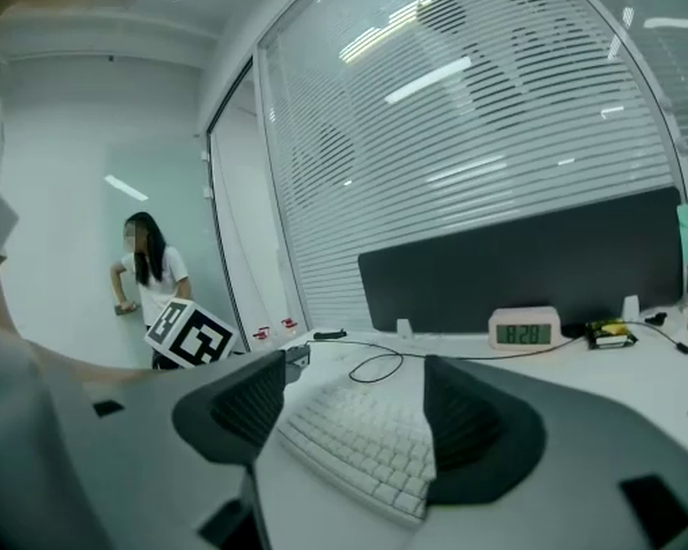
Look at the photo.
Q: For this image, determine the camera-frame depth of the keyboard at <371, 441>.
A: 24.5 cm
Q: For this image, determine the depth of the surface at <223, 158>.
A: 161.5 cm
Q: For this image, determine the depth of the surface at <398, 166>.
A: 50.6 cm
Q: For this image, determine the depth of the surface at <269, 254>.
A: 198.7 cm
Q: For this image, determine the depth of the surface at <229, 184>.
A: 167.3 cm
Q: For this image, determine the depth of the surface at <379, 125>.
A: 50.8 cm
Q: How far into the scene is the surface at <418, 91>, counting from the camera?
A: 41.2 cm
